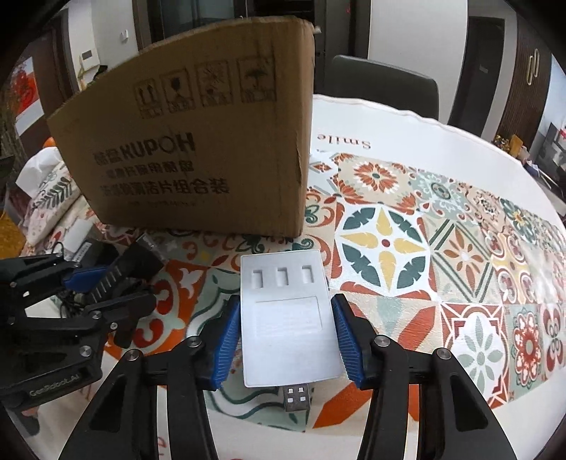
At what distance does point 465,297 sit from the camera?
13.5 centimetres

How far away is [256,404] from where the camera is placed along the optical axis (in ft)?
0.340

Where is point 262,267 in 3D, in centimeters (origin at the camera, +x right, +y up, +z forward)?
(-1.3, -1.3, 12.1)

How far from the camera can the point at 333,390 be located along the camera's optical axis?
10.8cm

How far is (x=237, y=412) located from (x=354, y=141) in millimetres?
335

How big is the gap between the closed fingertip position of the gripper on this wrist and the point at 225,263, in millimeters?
62

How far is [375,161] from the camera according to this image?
25.0 centimetres

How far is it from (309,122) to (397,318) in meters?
0.139

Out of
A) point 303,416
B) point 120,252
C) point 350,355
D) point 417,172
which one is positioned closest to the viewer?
point 350,355

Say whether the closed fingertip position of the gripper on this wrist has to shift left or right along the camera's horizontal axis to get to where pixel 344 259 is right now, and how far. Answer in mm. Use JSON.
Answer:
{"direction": "right", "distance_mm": 44}

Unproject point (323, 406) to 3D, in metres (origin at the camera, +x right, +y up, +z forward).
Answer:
(0.022, -0.097, 0.102)

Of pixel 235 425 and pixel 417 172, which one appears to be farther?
pixel 417 172

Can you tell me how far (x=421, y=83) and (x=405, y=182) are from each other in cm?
55.6

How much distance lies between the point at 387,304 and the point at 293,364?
86 millimetres

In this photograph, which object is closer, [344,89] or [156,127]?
[156,127]

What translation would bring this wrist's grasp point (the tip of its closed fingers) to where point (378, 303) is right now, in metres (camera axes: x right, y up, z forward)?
(0.064, -0.006, 0.011)

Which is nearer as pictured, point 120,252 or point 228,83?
point 228,83

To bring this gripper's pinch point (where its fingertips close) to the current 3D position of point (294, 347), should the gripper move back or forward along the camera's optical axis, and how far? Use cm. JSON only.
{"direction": "back", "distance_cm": 3.5}

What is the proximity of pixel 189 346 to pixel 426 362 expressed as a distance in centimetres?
9.2

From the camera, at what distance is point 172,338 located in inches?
5.01

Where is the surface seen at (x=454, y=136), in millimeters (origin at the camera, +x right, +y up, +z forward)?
(387, 246, 344)

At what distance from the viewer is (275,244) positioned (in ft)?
0.571

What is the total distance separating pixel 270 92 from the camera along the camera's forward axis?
85 mm

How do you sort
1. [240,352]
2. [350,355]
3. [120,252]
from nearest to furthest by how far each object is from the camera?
1. [350,355]
2. [240,352]
3. [120,252]

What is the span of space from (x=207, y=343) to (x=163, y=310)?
9.0 cm

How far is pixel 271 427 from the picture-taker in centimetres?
9.4

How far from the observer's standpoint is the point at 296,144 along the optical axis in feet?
0.355
